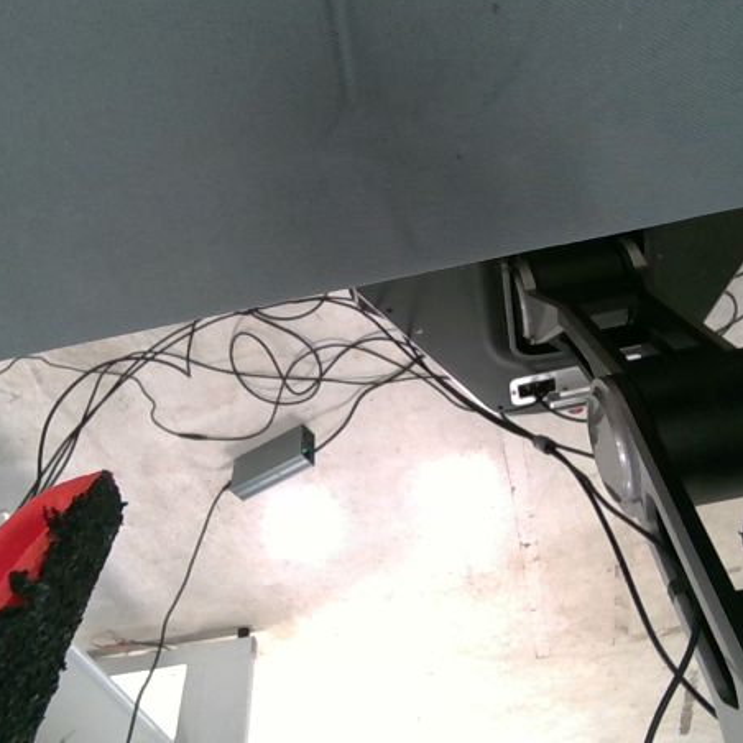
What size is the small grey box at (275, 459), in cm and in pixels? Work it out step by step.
Real span ≈ 20.7 cm
Edges: (228, 484), (315, 440)
Apparent span = √((315 - 228)² + (484 - 440)²) = 97 px
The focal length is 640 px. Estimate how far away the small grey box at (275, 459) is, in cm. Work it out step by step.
Distance from the camera = focal length × real span / apparent span = 640 × 20.7 / 97 = 136.6 cm
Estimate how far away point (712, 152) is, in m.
0.214
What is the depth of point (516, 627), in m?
1.765
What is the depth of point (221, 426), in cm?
132.3
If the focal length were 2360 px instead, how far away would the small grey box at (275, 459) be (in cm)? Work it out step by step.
Distance from the camera = focal length × real span / apparent span = 2360 × 20.7 / 97 = 503.6 cm
